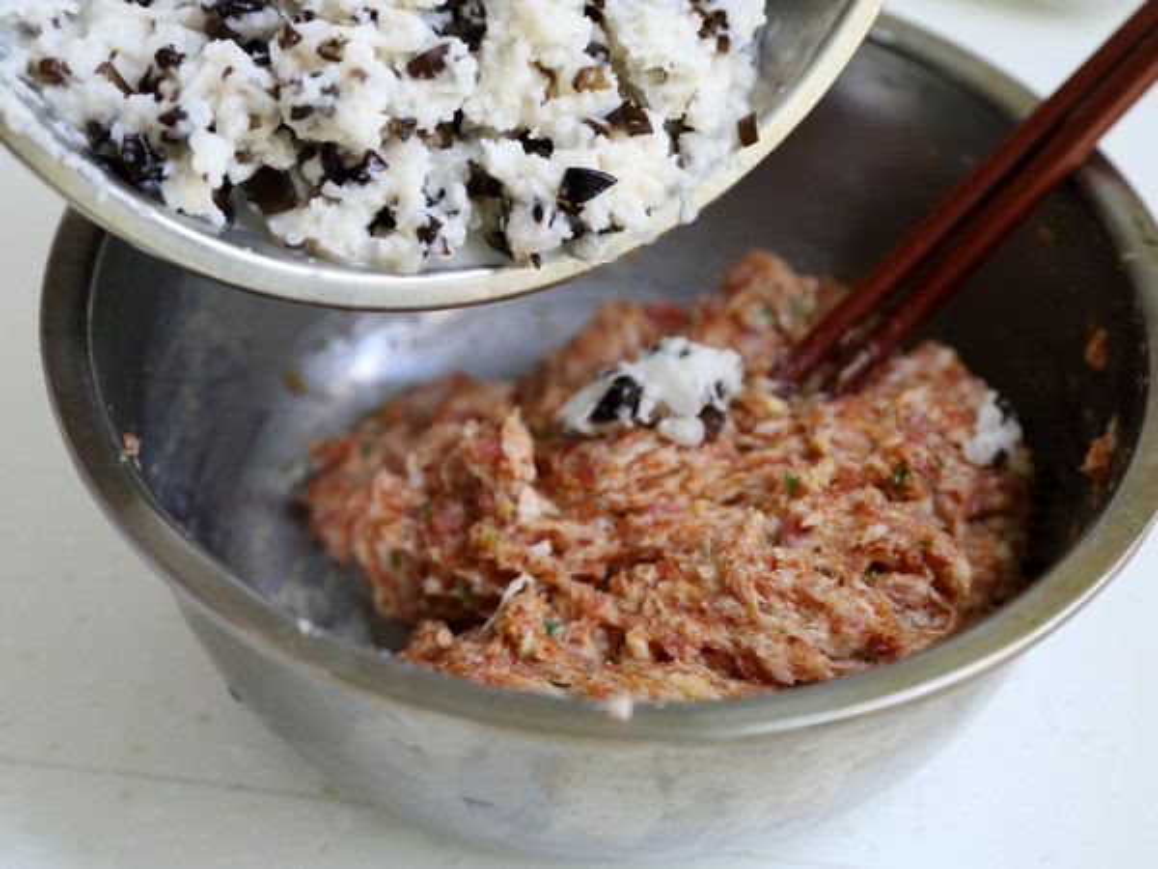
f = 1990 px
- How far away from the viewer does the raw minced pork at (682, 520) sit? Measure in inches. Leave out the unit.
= 15.8
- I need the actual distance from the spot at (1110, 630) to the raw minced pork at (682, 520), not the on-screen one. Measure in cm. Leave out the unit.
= 11.3
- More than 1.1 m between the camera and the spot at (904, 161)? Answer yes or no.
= No
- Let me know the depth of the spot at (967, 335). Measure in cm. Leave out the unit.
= 46.9
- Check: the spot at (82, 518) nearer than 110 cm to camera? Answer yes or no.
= Yes
